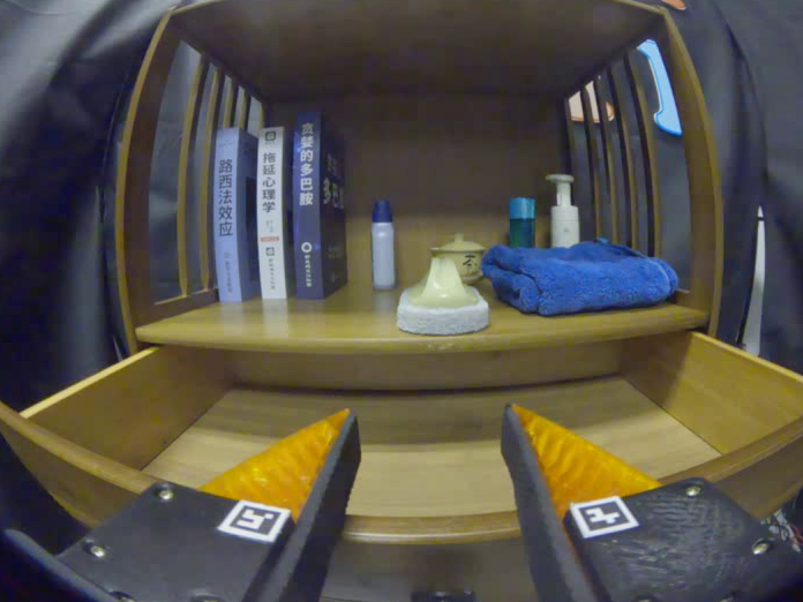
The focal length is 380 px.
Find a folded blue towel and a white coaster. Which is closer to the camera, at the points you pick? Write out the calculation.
Folded blue towel: at (579, 277), depth ~ 32.6 cm
White coaster: at (443, 322), depth ~ 28.0 cm
Comparison: 28.0 < 32.6
Closer: white coaster
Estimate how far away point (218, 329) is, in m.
0.294
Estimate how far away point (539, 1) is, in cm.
28.9
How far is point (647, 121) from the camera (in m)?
0.369
